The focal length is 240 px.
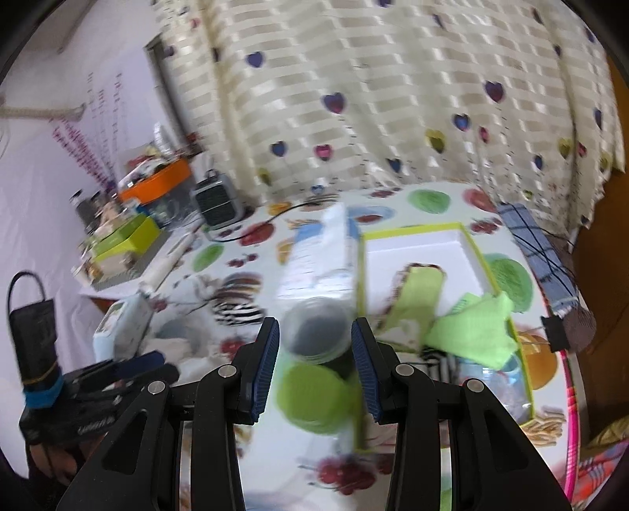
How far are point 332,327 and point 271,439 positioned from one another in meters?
0.13

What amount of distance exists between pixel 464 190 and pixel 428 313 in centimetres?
34.9

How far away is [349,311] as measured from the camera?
215 mm

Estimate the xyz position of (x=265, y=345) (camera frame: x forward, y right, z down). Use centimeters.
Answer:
(9.6, -2.0, 3.4)

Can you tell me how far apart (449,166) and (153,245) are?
2.990ft

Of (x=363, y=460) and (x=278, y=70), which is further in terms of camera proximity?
(x=278, y=70)

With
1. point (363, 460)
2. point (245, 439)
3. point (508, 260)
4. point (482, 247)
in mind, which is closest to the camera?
point (363, 460)

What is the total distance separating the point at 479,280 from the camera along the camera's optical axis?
0.25 m

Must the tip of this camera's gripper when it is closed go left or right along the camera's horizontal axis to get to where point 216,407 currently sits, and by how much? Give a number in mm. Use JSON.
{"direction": "left", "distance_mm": 30}

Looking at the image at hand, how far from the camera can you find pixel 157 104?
0.61 metres

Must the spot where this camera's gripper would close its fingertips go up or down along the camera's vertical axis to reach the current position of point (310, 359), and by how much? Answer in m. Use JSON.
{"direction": "down", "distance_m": 0.042}

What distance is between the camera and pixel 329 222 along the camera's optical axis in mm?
306

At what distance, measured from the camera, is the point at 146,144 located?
67.7 cm

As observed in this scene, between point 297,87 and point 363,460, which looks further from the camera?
point 297,87

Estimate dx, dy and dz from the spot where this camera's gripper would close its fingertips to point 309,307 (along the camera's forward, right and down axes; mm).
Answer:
(100, -4, 5)

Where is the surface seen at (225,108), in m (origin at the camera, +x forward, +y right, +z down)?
(0.537, -0.241, -0.428)

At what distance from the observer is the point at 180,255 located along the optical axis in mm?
547

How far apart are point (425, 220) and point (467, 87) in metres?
0.41

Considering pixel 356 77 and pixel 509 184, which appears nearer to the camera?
pixel 356 77

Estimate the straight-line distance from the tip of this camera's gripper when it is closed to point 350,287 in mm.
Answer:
110

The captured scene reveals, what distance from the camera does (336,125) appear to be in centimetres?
57.9

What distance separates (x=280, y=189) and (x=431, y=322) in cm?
59.9

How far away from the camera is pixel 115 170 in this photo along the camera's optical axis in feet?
2.27

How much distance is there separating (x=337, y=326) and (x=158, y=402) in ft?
0.54

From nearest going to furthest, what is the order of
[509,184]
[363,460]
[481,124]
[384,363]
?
1. [384,363]
2. [363,460]
3. [481,124]
4. [509,184]

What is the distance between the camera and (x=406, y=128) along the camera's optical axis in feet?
1.72

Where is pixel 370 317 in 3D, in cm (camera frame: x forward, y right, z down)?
(26.7, 6.5, 6.2)
